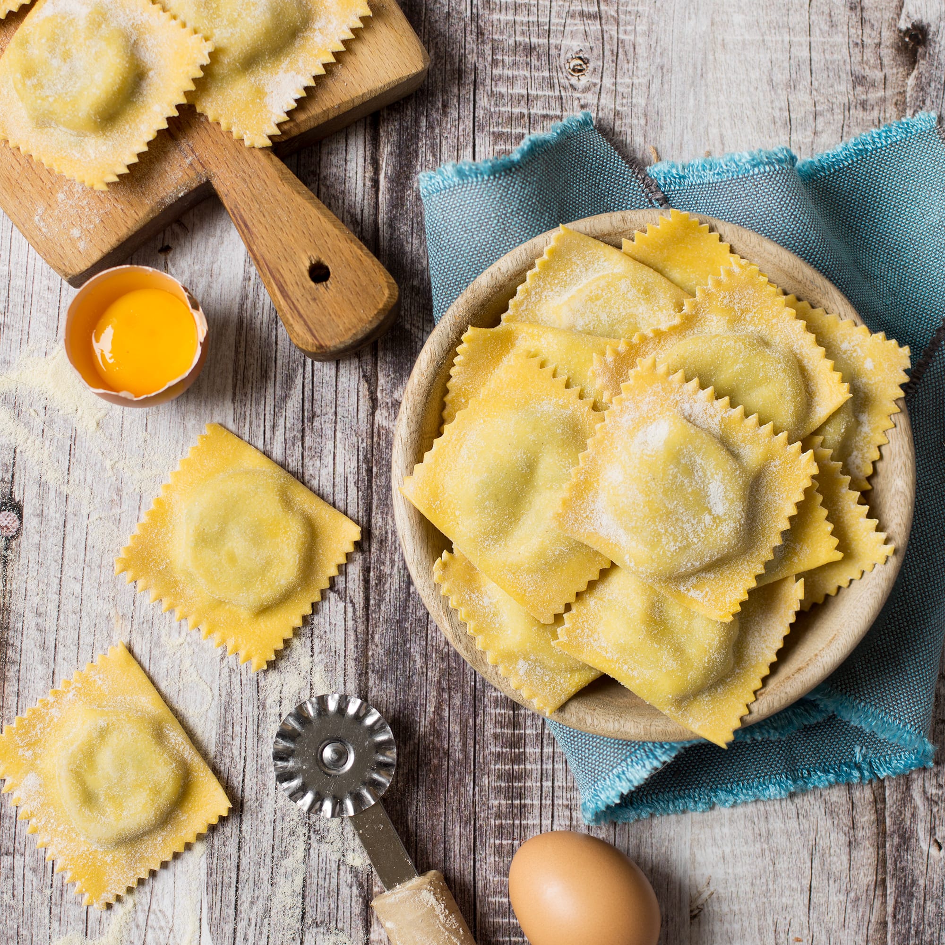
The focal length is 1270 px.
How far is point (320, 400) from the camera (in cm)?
45.0
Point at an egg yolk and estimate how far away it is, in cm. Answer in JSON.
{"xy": [143, 341], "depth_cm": 43.6}
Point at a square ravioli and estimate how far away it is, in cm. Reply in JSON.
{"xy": [512, 484], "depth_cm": 37.1}
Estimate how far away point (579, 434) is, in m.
0.375
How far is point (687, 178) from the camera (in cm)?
43.3
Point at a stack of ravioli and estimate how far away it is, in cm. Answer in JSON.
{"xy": [655, 471], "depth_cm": 35.6}
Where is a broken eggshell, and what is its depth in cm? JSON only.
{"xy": [94, 309], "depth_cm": 43.5}
